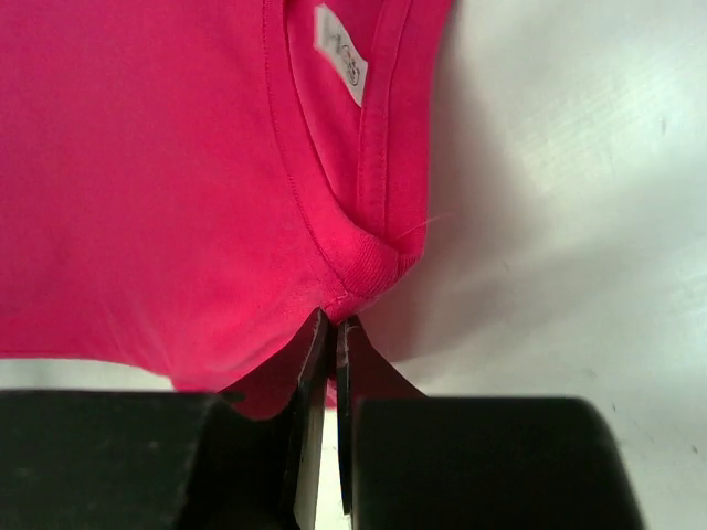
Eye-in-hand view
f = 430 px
From the viewpoint of this photo, the spot at (661, 216) is 0.189 m away.
Depth comparison of the spot at (622, 69) and the spot at (372, 327): the farther is the spot at (372, 327).
From the lens, the spot at (178, 214) is about 0.287 m away.
The spot at (124, 113) and the spot at (492, 350) differ in depth, and the closer of them is the spot at (492, 350).
The photo places the spot at (33, 243) at a depth of 0.338 m.
The spot at (33, 243) and the spot at (661, 216) are 0.417 m apart.
